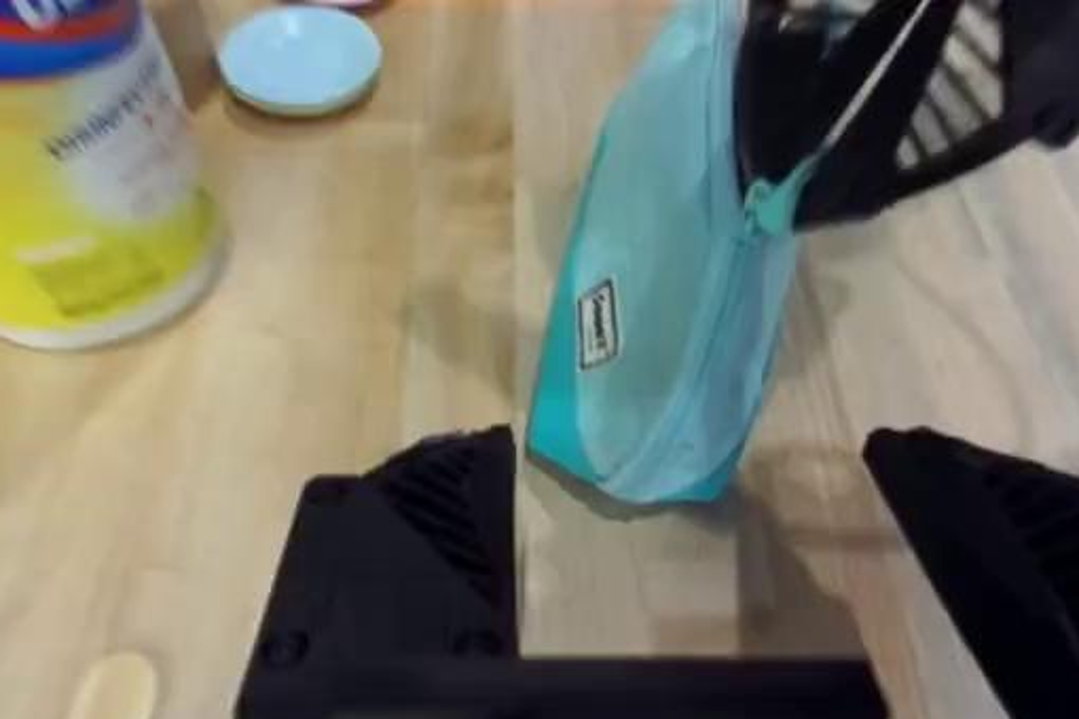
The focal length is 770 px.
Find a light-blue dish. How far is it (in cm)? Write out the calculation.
Location: (299, 60)
Edges: (216, 62), (381, 62)
Apparent span = 381 − 216 = 165 px
True span ≈ 8.0 cm
Distance from the camera = focal length × true span ÷ apparent span = 770 × 8.0 ÷ 165 = 37.3 cm
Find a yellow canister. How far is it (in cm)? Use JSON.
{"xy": [20, 172], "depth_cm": 23.3}
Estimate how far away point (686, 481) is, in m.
0.261
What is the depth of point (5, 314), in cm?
28.5
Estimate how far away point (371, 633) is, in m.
0.108
